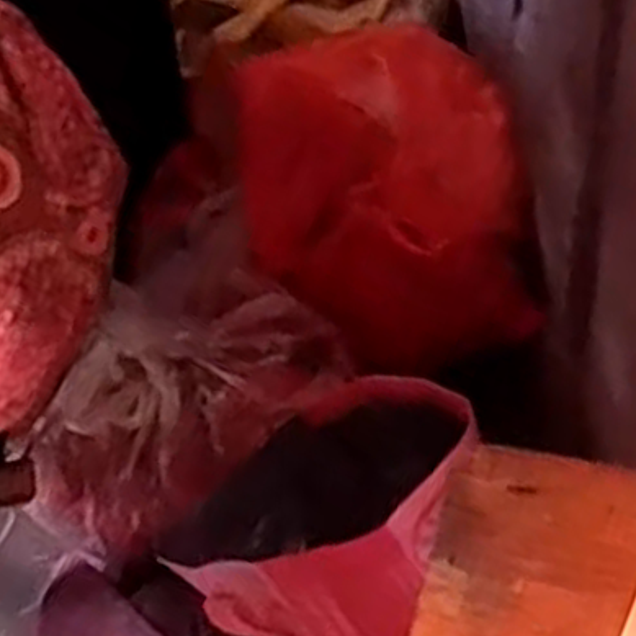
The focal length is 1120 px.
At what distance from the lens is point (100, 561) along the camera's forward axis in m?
0.863

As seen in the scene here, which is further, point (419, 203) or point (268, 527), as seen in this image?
point (419, 203)

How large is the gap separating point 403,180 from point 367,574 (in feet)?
1.061

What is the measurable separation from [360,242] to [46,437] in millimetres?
285

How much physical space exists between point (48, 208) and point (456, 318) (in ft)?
1.140

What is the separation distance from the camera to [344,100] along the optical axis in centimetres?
90.4

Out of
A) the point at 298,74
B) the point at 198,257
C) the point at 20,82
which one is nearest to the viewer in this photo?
the point at 20,82

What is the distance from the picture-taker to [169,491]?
84.4cm

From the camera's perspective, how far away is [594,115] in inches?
25.67

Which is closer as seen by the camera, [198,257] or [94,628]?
[94,628]

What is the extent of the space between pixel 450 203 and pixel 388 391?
196 millimetres

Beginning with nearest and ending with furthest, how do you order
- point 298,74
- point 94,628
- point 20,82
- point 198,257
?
point 20,82 < point 94,628 < point 298,74 < point 198,257

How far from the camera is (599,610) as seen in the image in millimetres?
438

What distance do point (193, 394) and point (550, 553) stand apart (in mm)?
459

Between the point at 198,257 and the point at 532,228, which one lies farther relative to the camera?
the point at 198,257

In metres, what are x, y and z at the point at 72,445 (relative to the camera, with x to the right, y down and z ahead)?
(-0.185, 0.096, 0.874)

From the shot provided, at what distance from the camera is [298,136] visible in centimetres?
91.7

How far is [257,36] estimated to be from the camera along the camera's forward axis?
95.4 cm

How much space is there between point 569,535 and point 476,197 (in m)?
0.424

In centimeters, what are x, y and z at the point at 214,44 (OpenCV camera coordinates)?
(-8.6, -23.1, 95.5)

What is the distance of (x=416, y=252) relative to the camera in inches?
34.45

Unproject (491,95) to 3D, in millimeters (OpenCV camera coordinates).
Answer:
(136, -175, 870)

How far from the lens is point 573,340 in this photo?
806mm
